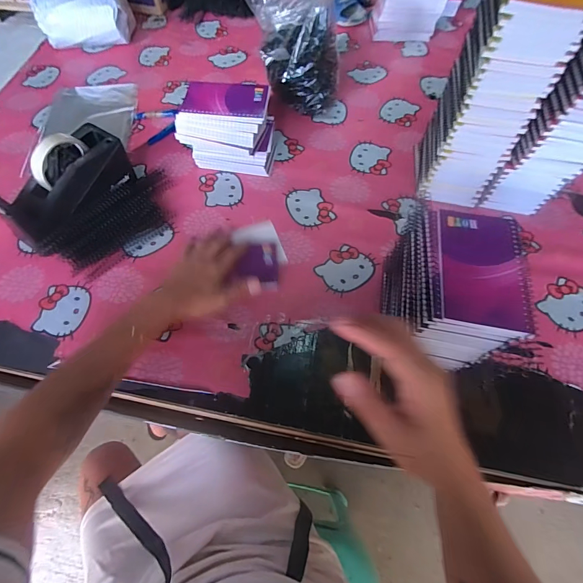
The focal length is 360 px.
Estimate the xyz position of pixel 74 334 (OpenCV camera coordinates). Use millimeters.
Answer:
(-304, 60, 475)

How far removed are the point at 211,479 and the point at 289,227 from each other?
0.423m

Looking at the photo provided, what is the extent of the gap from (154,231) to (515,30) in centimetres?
52.7

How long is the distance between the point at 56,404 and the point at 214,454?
1.082 ft

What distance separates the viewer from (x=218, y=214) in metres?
0.589

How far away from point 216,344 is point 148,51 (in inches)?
29.85

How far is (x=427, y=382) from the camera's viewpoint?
274mm

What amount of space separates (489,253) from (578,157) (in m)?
0.292

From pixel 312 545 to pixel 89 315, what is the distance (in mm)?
457

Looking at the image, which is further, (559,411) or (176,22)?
(176,22)

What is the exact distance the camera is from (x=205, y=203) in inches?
23.48

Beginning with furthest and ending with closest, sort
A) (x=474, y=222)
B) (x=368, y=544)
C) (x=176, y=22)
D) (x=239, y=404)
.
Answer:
(x=368, y=544) > (x=176, y=22) > (x=239, y=404) > (x=474, y=222)

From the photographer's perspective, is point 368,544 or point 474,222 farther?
point 368,544

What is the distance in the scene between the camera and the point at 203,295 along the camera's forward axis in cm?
45.3

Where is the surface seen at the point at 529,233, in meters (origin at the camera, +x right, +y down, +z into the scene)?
(0.379, -0.094, 0.599)

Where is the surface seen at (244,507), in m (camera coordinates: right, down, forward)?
(-0.073, 0.325, 0.539)

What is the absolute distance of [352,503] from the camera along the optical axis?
3.886 feet

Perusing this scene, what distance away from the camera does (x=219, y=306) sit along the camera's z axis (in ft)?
1.525

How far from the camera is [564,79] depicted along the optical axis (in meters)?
0.462

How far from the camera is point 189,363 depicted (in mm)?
464

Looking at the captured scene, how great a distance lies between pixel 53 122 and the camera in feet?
2.249

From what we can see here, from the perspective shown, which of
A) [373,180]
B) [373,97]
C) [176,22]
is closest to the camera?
[373,180]

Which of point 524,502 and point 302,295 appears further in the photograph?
point 524,502
